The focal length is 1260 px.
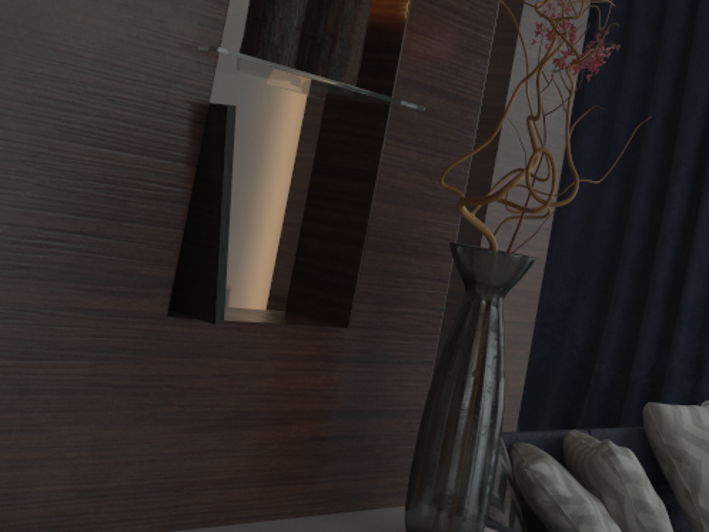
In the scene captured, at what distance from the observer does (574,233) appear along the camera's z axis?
20.7 feet

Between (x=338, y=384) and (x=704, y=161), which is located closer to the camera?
(x=338, y=384)

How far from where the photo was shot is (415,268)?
1584 millimetres

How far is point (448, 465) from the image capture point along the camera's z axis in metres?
6.00

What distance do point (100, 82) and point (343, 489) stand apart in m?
0.61

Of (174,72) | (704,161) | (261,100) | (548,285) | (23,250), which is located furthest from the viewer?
(548,285)

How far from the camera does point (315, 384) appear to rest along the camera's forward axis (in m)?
1.49

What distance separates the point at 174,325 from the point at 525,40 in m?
3.62

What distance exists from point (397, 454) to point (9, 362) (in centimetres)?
59

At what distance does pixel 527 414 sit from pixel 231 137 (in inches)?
210

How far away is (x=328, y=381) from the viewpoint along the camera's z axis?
150 centimetres

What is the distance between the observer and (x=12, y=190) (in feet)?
3.77

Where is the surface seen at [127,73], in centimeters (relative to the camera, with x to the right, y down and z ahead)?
(-22, -18, 121)

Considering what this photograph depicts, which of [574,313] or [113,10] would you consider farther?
[574,313]

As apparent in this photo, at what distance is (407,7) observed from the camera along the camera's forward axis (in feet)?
4.90

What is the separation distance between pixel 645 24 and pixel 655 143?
24.2 inches

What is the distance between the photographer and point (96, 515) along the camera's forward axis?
4.22 ft

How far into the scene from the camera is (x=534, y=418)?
6442 mm

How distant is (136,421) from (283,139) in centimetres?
425

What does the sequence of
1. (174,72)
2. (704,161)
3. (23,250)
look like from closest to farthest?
(23,250)
(174,72)
(704,161)

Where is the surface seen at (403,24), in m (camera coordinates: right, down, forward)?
(0.06, -0.29, 1.50)

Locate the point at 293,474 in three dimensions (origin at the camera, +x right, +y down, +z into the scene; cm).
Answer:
(-7, 23, 148)
